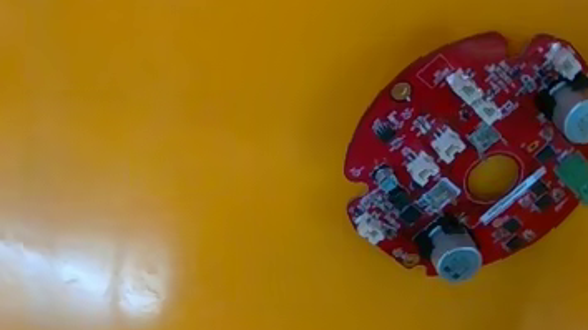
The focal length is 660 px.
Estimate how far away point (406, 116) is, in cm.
20.5
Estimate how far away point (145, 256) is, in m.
0.24
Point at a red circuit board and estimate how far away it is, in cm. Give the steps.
Position in the image: (399, 160)
Edges: (371, 241), (583, 60)
Apparent size = sqrt((583 - 371)^2 + (241 - 60)^2) = 279 px
Real size ≈ 8.8 cm
Depth = focal length * real size / apparent size = 660 * 8.8 / 279 = 20.8 cm
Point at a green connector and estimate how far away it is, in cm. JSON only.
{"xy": [580, 174], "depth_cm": 21.8}
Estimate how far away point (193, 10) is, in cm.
20.4
